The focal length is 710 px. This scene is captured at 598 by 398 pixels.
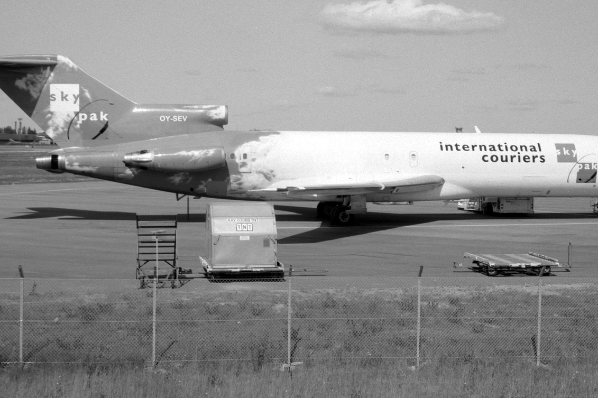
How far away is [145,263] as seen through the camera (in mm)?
22152

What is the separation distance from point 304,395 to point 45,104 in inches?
993

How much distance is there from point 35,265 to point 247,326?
10009mm

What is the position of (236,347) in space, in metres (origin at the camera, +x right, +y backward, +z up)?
(-1.20, -13.77, -2.83)

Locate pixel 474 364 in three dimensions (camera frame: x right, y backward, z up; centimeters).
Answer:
(319, -1302, -300)

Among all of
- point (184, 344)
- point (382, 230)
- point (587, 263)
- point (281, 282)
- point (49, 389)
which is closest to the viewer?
point (49, 389)

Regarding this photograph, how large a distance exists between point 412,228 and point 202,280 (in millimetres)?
14124

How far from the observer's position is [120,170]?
3171 centimetres

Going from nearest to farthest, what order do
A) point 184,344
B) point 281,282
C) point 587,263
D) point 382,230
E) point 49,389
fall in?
point 49,389 → point 184,344 → point 281,282 → point 587,263 → point 382,230

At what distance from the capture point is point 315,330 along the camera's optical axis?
15.0 meters

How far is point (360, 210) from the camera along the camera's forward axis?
3227 centimetres

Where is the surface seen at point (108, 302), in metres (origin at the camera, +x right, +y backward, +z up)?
(-4.46, -16.95, -2.43)

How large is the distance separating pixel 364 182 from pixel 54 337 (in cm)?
2006

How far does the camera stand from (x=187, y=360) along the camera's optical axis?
13.1 meters

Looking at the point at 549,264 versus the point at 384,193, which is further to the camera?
the point at 384,193

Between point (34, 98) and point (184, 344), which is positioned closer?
point (184, 344)

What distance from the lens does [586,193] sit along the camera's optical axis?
1399 inches

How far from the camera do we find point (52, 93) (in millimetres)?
32588

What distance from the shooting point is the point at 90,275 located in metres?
21.0

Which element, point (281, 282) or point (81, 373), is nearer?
point (81, 373)

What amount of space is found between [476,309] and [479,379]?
4680mm

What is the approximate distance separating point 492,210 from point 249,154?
13.8m

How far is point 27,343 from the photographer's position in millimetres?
13774
